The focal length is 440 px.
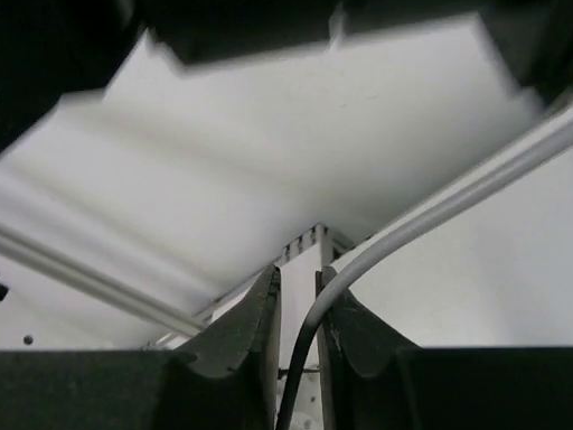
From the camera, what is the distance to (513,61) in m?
0.129

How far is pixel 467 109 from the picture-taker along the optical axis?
1.897 feet

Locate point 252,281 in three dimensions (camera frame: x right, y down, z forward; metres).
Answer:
(-0.060, 0.119, 0.794)

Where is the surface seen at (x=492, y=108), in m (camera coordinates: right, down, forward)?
(0.277, -0.144, 0.574)

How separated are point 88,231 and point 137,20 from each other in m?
0.722

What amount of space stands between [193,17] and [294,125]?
1.654ft

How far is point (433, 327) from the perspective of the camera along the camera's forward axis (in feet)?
1.466

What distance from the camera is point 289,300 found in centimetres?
65.4

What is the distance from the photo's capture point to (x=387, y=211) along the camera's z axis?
706mm

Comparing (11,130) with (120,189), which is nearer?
(11,130)

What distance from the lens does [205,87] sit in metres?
0.585

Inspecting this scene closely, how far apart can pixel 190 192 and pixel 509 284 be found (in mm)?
482

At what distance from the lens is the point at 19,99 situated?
122 millimetres

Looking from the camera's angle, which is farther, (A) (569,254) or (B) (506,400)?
(A) (569,254)

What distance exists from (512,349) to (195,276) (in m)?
0.838

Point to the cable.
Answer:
(471, 193)

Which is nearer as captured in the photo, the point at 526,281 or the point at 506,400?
the point at 506,400

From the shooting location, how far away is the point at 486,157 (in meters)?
0.625
